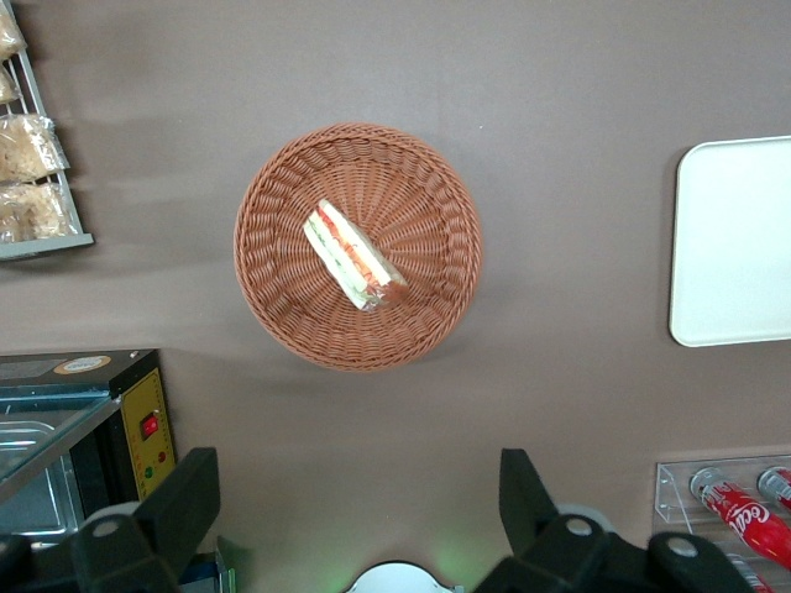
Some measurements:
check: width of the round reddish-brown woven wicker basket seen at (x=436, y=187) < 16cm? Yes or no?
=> no
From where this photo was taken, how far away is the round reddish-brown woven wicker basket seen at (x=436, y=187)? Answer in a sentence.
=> The distance from the camera to the round reddish-brown woven wicker basket seen at (x=436, y=187) is 57.0cm.
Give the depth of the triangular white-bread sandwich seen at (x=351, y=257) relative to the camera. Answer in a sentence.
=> The camera sees the triangular white-bread sandwich seen at (x=351, y=257) at a depth of 52.2cm.
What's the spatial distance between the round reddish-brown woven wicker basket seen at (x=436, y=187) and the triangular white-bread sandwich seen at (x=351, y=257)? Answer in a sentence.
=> The vector from the round reddish-brown woven wicker basket seen at (x=436, y=187) to the triangular white-bread sandwich seen at (x=351, y=257) has a length of 13.9cm.
